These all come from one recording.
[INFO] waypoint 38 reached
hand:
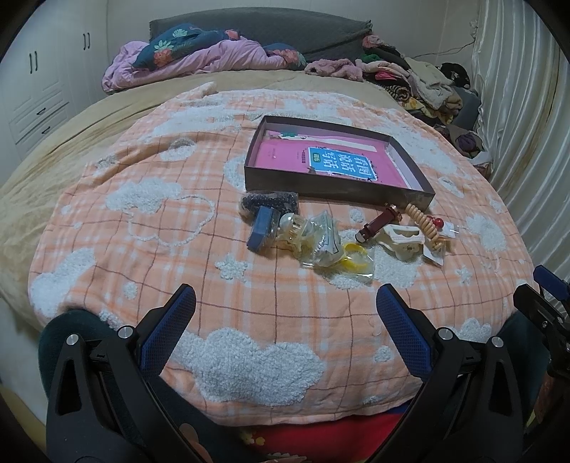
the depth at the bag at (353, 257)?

Approx. 24.4 cm

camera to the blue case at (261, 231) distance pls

Approx. 23.0 cm

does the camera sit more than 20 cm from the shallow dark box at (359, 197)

Yes

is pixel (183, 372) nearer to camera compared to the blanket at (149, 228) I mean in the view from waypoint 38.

Yes

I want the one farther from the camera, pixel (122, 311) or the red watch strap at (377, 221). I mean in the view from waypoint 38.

The red watch strap at (377, 221)

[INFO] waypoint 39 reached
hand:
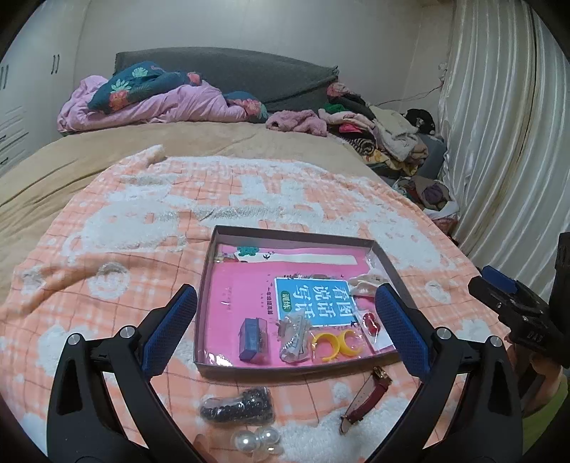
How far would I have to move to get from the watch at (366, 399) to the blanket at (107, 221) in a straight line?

Approx. 51.0 cm

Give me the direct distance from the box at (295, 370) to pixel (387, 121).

Approx. 194.2 cm

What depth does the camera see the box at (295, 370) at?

Approx. 19.0 cm

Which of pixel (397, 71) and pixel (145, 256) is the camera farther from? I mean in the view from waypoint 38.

Pixel (397, 71)

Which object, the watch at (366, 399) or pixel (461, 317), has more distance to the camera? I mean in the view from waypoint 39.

Pixel (461, 317)

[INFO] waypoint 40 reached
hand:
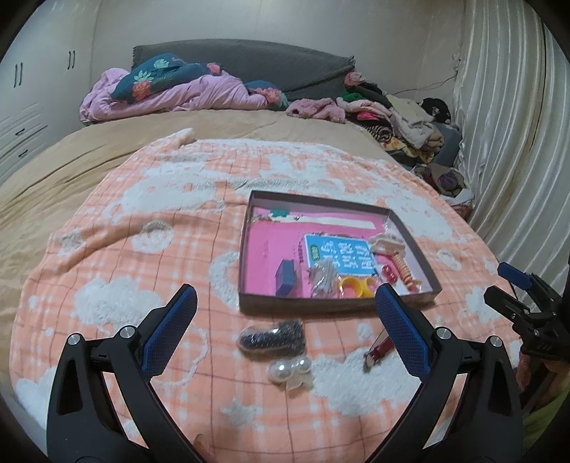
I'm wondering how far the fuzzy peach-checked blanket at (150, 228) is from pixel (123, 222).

Approx. 5.0 cm

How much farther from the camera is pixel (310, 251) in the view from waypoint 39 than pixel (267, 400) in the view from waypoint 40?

22.0 cm

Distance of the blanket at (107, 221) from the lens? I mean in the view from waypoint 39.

Approx. 33.0 cm

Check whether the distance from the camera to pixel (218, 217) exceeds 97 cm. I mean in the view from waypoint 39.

No

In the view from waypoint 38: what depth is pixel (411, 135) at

Approx. 59.0 cm

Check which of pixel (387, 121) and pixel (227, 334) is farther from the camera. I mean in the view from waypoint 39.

Pixel (387, 121)

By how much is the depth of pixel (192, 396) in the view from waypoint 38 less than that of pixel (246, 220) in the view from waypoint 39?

28.4 cm

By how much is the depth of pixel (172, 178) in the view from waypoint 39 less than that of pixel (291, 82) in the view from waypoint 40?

117.7 cm

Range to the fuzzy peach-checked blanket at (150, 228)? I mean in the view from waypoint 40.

Approx. 31.1 cm

